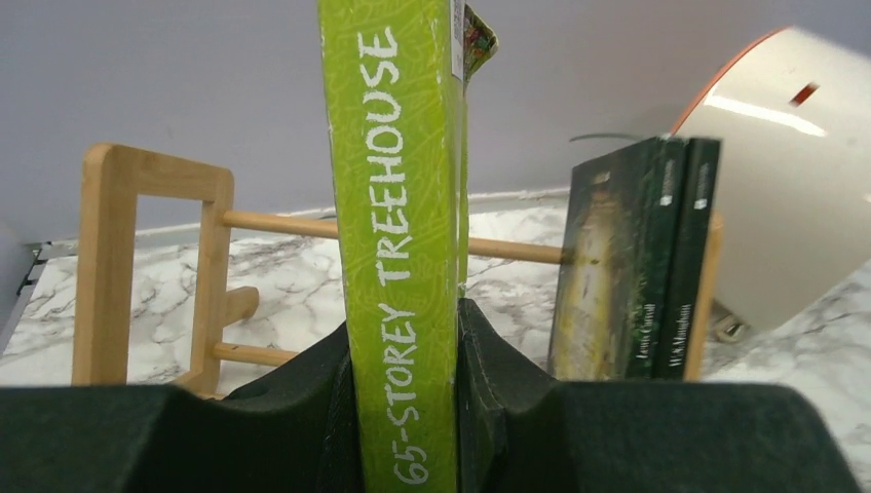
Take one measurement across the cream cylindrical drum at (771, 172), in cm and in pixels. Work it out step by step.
True span ~ 25.4 cm
Edges: (771, 33), (771, 327)
Span in pixels = 327 - 33 = 294 px
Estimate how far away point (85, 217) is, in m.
0.249
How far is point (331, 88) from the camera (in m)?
0.079
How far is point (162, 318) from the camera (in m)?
0.455
